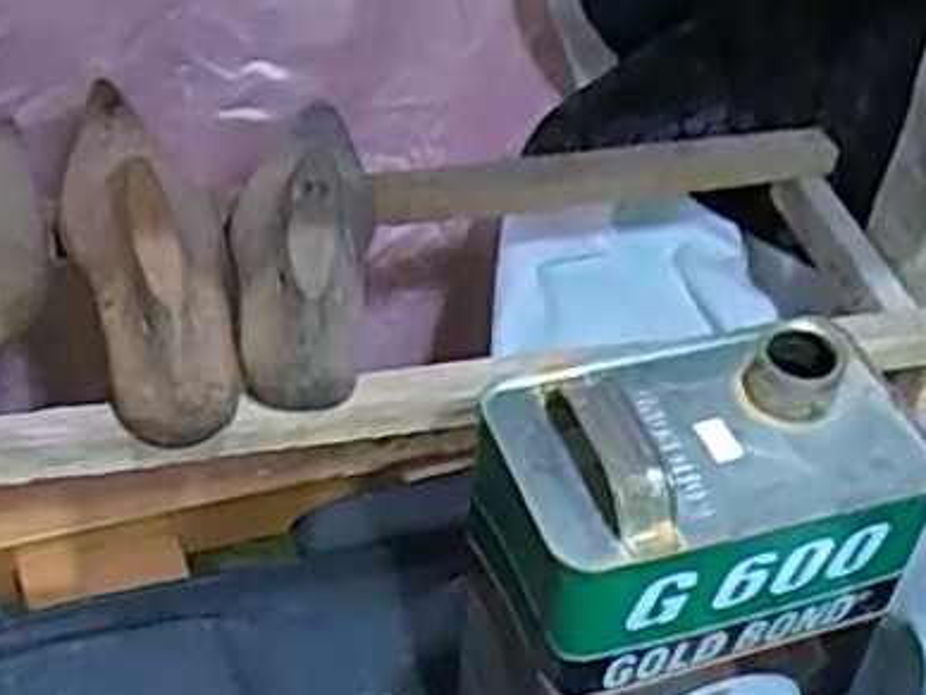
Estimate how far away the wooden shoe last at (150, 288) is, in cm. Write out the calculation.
Edge pixels: (94, 82), (208, 440)
Physical size ≈ 18.0 cm
Apparent size = √((208 - 94)² + (440 - 82)²) = 376 px
Focal length ≈ 1390 px
Depth = focal length × physical size / apparent size = 1390 × 18.0 / 376 = 66.5 cm
